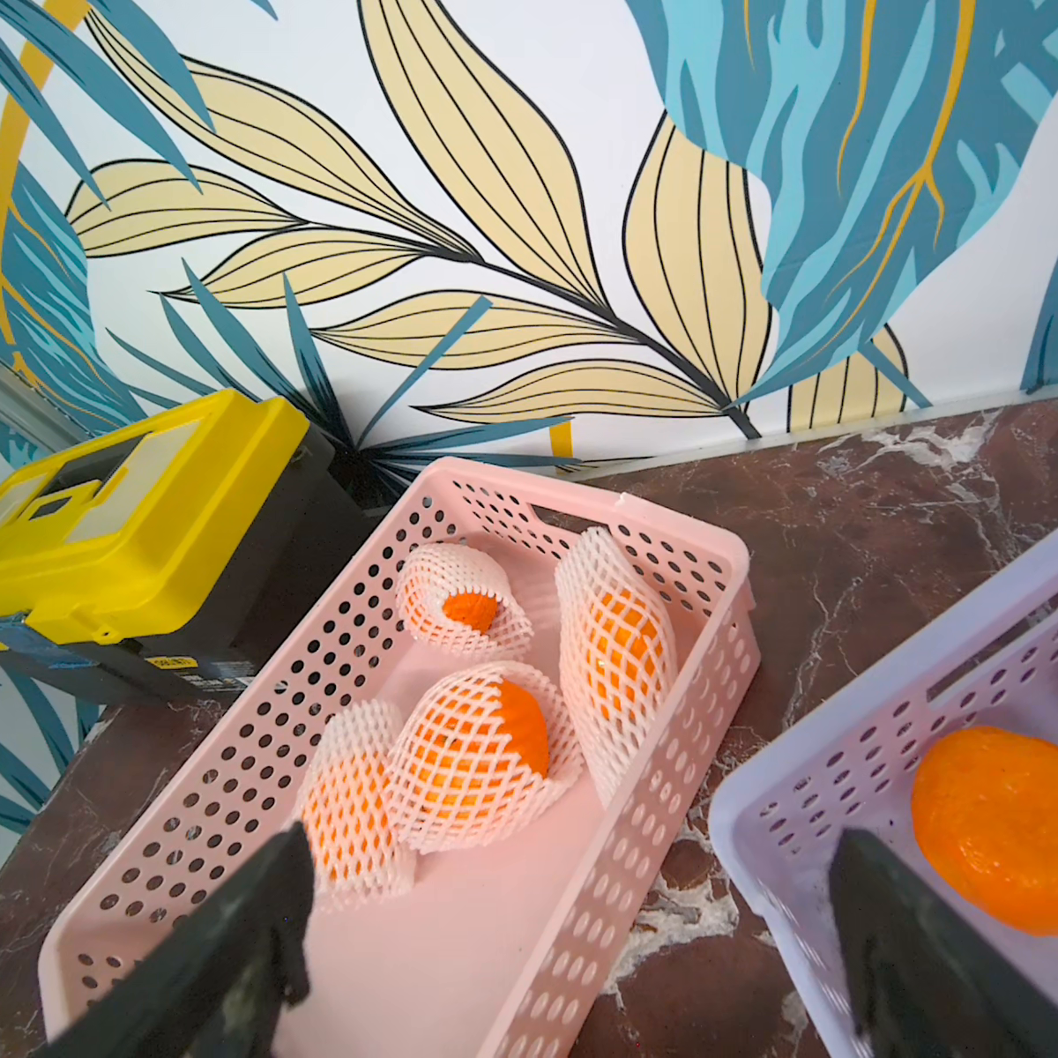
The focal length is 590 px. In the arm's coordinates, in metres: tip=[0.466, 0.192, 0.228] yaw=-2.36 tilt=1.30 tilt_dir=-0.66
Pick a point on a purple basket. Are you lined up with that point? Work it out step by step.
Purple basket: pixel (880, 689)
Spot straight below the gripper: (791, 1053)
Offset right in the image: about 0.068 m
Offset up in the image: about 0.084 m
Image right, in the arm's axes = (cos(yaw), sin(yaw)) = (cos(-2.36), sin(-2.36)) = (-0.710, -0.704)
Image up, in the arm's axes = (-sin(yaw), cos(yaw)) = (0.704, -0.710)
Move = offset right * image right + offset up * image up = 0.068 * (-0.710, -0.704) + 0.084 * (0.704, -0.710) = (0.011, -0.108) m
Target = tip + move = (0.466, 0.192) + (0.011, -0.108) = (0.477, 0.084) m
Distance to move = sqrt(0.011^2 + (-0.108)^2) = 0.109 m
Lined up (within 0.02 m)? 0.109 >= 0.02, so no
